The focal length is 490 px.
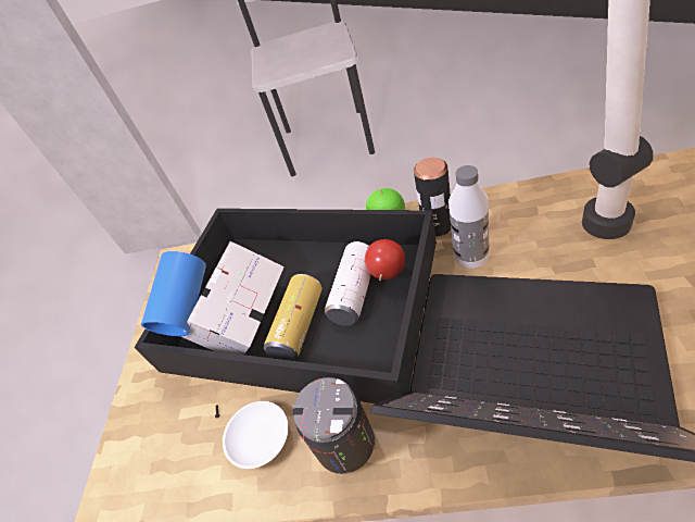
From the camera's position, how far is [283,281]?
0.84 m

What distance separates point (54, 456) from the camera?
1.55 metres

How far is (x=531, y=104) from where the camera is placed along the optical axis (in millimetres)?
2221

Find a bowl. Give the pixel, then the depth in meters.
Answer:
(255, 434), 0.664 meters

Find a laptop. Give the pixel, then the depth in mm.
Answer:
(546,364), 628 mm

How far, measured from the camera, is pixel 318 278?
32.63 inches

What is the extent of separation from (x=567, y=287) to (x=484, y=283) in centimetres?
11.4

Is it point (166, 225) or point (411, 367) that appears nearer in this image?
point (411, 367)

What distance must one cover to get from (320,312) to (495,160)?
149.3cm

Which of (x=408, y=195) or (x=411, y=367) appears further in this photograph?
(x=408, y=195)

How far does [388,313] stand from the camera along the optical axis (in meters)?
0.75

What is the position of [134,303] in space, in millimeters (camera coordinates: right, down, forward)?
(-848, 171, 1935)

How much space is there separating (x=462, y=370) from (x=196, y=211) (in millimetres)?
1856

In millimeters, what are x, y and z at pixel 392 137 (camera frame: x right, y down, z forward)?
(212, -581, 2294)

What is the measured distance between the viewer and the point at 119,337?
1831 millimetres

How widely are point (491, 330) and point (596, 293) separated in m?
0.16

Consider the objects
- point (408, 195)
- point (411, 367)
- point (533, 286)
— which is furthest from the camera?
point (408, 195)

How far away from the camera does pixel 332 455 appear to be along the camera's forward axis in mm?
555

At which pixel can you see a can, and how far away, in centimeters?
(434,191), 75.8 centimeters

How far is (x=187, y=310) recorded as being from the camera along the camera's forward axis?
692 mm
